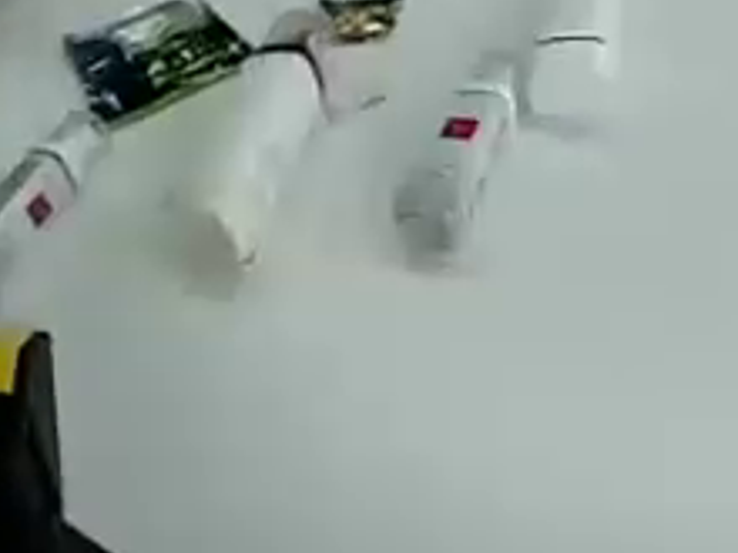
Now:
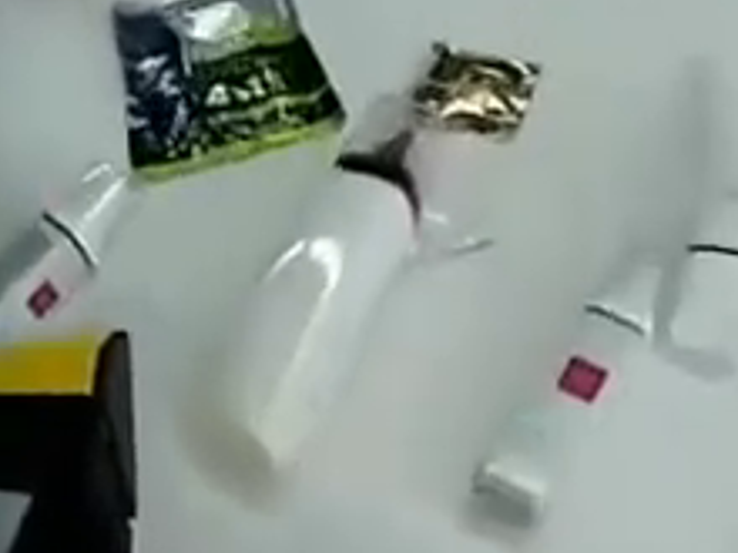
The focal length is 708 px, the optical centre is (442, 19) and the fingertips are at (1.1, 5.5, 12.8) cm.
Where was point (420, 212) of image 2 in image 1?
[325, 89]
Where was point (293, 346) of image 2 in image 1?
[239, 162]
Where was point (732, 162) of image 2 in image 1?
[567, 9]
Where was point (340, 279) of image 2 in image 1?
[271, 120]
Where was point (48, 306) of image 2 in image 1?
[44, 215]
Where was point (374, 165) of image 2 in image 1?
[286, 46]
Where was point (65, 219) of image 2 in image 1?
[49, 147]
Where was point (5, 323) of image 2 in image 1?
[7, 227]
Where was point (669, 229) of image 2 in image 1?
[519, 44]
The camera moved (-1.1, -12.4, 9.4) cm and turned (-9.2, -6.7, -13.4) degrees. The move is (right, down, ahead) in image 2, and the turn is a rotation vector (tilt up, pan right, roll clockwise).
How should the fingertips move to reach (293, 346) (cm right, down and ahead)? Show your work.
Match in image 1: (239, 162)
Lens distortion: too large to triangulate
Depth by eye ~ 23.7 cm
Right of the camera ~ -5.5 cm
Down from the camera ~ 12.1 cm
From the fingertips = (right, down, depth) - fingertips = (-5.5, 12.1, 23.7) - (1.1, 5.5, 12.8) = (-6.6, 6.6, 10.9) cm
Between the fingers? no
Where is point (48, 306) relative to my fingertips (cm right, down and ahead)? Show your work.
Match in image 1: (44, 215)
Lens distortion: too large to triangulate
Depth by eye ~ 26.1 cm
Right of the camera ~ -17.5 cm
Down from the camera ~ 12.8 cm
From the fingertips = (right, down, depth) - fingertips = (-17.5, 12.8, 26.1) - (1.1, 5.5, 12.8) = (-18.6, 7.3, 13.3) cm
Between the fingers? no
